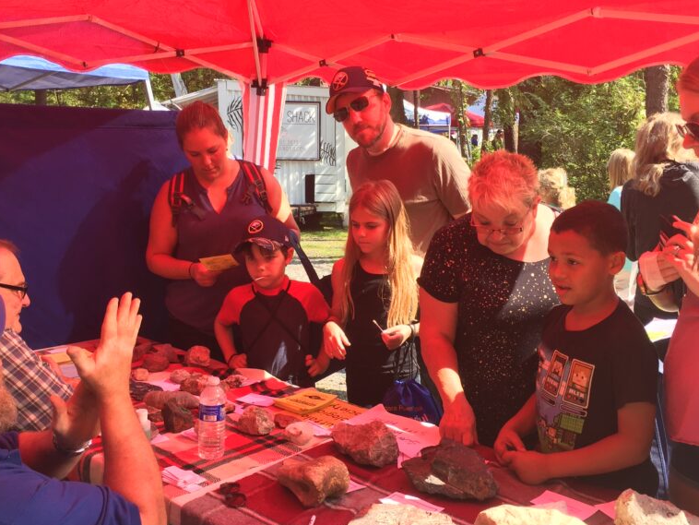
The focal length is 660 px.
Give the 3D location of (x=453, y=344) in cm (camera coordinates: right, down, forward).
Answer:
(42, 33, 265)

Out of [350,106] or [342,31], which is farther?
[342,31]

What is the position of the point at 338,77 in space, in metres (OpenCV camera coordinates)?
(-0.06, -1.03, 3.68)

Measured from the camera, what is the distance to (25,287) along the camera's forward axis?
262 cm

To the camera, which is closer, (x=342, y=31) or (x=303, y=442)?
(x=303, y=442)

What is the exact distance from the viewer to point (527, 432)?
241cm

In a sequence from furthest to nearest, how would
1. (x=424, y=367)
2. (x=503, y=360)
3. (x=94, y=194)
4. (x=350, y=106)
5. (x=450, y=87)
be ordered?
(x=450, y=87) > (x=94, y=194) > (x=350, y=106) > (x=424, y=367) > (x=503, y=360)

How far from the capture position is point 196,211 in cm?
376

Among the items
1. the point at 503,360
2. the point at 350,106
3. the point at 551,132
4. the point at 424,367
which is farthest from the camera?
the point at 551,132

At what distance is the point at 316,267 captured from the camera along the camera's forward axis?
11504 millimetres

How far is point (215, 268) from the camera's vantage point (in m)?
3.61

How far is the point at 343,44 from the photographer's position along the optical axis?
490cm

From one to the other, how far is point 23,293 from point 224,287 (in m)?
1.33

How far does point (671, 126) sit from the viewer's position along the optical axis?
4.66m

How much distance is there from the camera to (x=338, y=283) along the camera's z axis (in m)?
3.42

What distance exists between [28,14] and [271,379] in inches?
131

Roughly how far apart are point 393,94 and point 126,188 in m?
9.93

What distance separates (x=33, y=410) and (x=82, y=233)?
7.72 ft

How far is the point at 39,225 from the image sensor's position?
14.3 feet

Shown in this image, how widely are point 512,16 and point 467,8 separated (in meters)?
0.33

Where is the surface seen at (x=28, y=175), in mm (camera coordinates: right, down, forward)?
(-2099, -566, 4288)

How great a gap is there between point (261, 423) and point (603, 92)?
1409cm

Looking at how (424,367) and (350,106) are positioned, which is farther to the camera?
(350,106)
